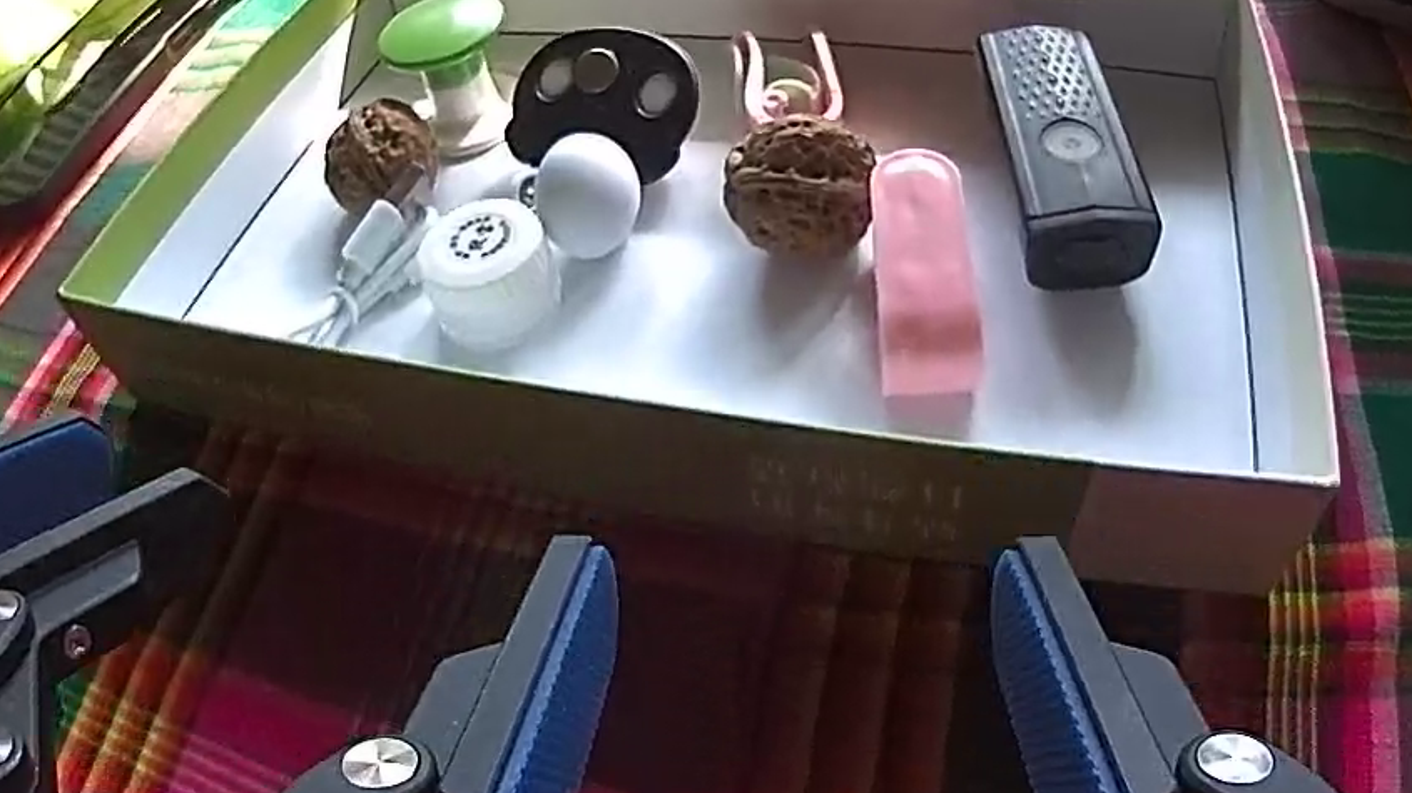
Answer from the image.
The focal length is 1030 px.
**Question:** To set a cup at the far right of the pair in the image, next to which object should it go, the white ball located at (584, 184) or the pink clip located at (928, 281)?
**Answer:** the pink clip

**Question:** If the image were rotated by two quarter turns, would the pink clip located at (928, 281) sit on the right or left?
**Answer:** left

